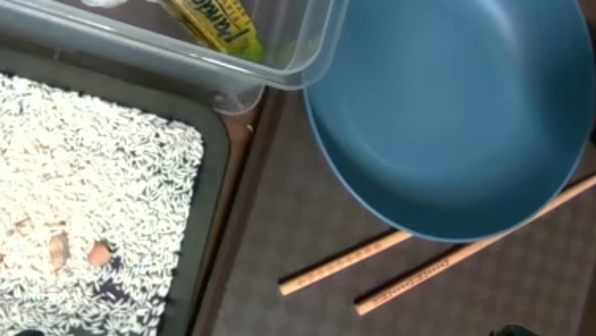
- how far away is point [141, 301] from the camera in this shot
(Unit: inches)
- It's 11.7 inches away.
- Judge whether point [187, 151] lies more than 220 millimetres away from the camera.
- yes
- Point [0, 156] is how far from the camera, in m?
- Its depth is about 0.274 metres.
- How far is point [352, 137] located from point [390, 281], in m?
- Roughly 0.101 metres.
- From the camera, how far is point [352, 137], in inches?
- 13.4 inches.
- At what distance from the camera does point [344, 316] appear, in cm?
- Around 34.0 centimetres.
